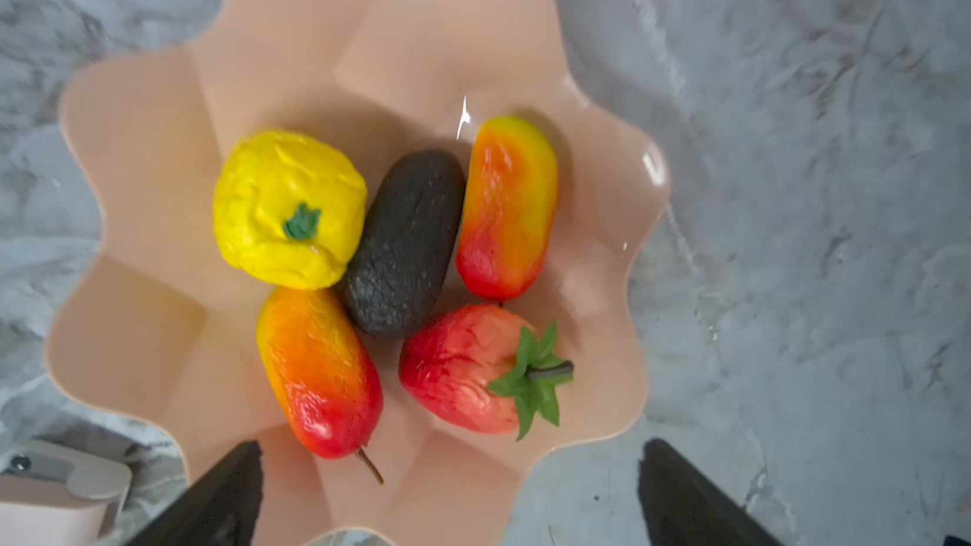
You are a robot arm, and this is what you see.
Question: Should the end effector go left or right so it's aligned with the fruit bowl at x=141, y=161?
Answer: Left

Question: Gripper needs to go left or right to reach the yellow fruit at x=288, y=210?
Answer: Left

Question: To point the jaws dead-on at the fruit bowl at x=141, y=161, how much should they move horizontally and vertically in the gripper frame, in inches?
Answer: Left 5.1 inches and up 1.5 inches

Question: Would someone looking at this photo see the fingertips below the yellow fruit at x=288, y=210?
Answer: Yes

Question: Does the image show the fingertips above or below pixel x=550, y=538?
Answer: Above

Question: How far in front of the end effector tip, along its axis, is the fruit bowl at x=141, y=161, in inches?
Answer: ~4.0 inches

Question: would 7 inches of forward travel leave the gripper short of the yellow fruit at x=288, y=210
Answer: No

